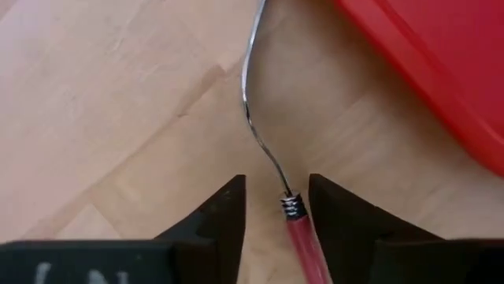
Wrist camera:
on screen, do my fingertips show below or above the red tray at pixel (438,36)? Below
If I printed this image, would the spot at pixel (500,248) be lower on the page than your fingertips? Yes
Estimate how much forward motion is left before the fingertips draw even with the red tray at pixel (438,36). 11 mm
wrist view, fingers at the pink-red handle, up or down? Down
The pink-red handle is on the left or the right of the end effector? Right
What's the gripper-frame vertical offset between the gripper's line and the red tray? Up: 61 mm
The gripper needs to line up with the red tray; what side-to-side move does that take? Right: 62 mm
